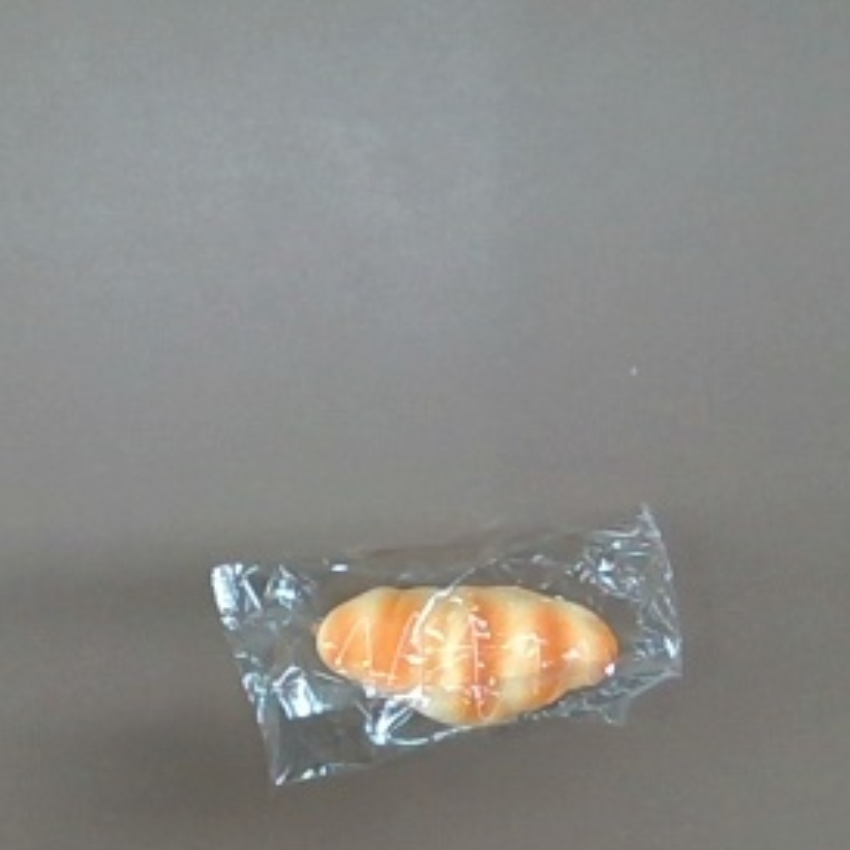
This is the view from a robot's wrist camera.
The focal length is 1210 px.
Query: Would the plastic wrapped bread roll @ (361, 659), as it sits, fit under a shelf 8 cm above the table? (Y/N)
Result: Y
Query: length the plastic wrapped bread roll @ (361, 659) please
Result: About 20.3 cm
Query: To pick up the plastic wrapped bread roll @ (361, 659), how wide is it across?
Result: About 8.4 cm
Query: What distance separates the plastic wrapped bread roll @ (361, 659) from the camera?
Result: About 53.9 cm
